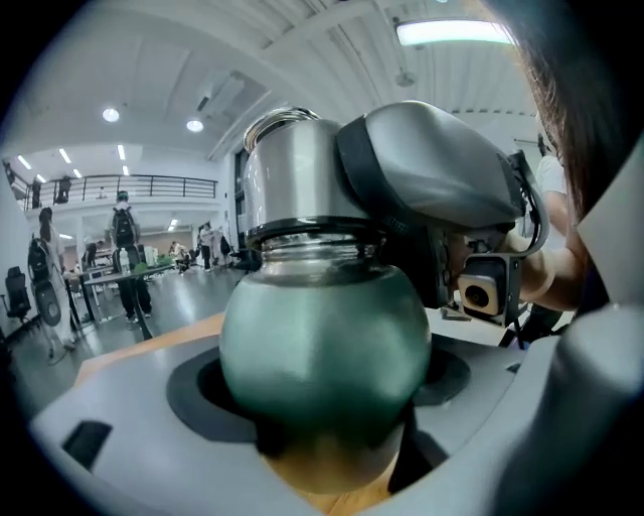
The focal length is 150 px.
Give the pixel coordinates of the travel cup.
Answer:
(322, 342)

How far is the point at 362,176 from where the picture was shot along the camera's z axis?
0.155 ft

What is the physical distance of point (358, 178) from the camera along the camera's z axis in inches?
1.92

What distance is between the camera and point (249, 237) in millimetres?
62
